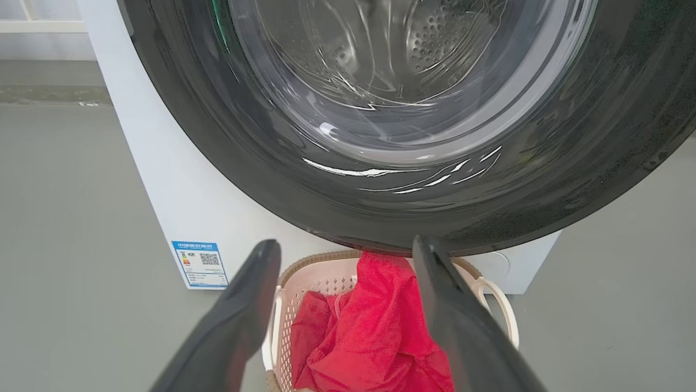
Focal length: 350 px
Find the distance between point <526, 42> and the camera. No need to be exact. Say it as you would aloud.
three hundred thirty-six millimetres

Find the distance between point <107, 332> and the camera. No need to be exact. Say it as you would aloud.
five hundred twenty-two millimetres

Find the distance between point <348, 21> and the camera. No need to be exact. Say it as you would aloud.
three hundred forty millimetres

Find the distance between point <626, 381> and the camera. No need to be exact. Say it as you would aloud.
four hundred eighty-six millimetres

Find the distance between point <407, 363> and the camera. No need to be exact. Say it as you would aloud.
four hundred ten millimetres

Find the distance between point <351, 25> and the camera. No need to be exact. Say it as you would aloud.
three hundred forty-two millimetres

